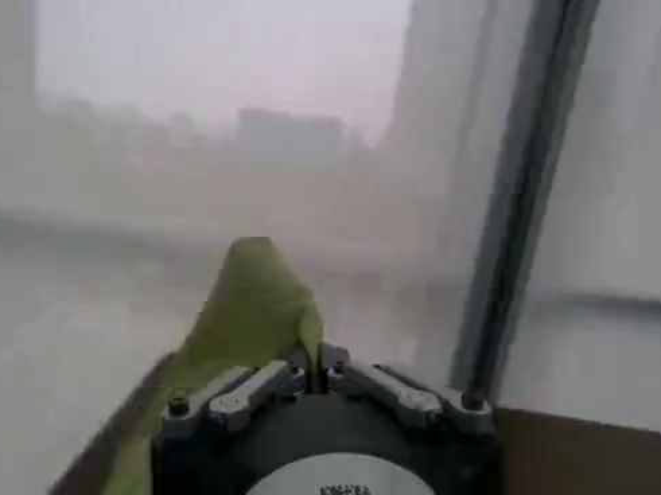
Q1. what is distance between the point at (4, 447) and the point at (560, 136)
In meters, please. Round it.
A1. 1.21 meters

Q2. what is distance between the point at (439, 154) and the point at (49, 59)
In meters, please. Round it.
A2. 0.67 meters

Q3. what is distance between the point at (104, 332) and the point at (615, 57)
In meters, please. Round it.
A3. 0.98 meters

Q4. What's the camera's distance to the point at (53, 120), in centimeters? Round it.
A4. 73 centimeters

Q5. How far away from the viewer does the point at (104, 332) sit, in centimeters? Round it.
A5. 81 centimeters

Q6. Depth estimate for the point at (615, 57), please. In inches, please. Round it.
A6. 28 inches

